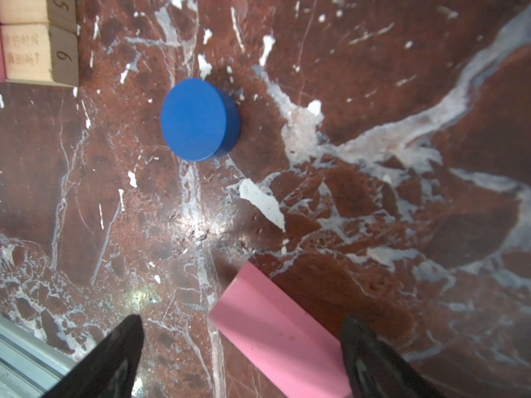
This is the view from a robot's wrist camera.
[request] The arm nudges the pink bar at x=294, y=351 directly toward the blue disc. In which image direction does the pink bar move, left or right?
[reply] left
[request] If a box is put right beside the pink bar on its left-hand side in the picture, is it horizontally closer to the blue disc than the pink bar is?
[reply] yes
[request] Measuring in pixels up from the bottom edge of the photo, is the blue disc at a lesser height than the pink bar?
[reply] no
